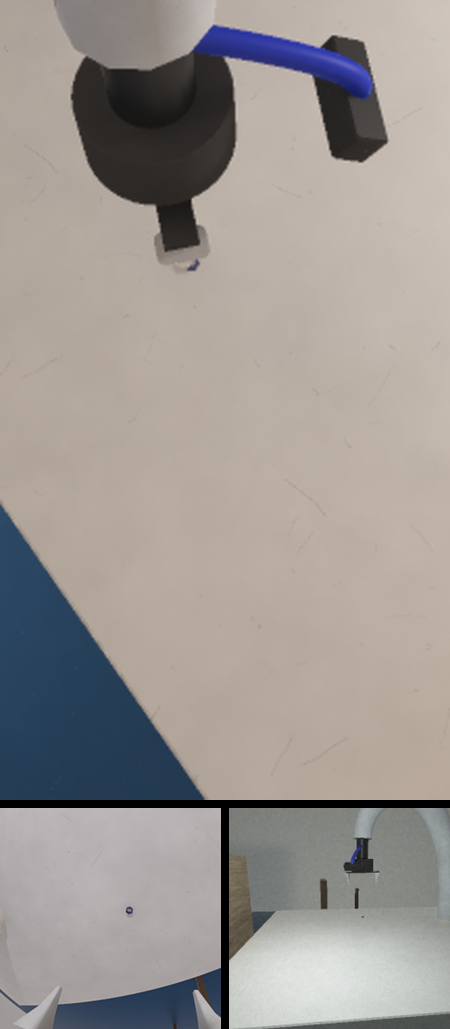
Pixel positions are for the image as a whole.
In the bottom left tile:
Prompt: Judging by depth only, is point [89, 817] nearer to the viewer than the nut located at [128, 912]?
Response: yes

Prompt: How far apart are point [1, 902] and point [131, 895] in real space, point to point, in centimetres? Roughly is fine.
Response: About 27 cm, straight-line.

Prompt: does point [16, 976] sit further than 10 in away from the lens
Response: yes

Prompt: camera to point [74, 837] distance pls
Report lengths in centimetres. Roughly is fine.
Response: Point [74, 837] sits about 18 cm away.

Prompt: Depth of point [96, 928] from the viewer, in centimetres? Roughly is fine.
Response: It's roughly 24 cm from the lens.

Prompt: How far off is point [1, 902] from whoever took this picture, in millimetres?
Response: I'd estimate 255 mm.

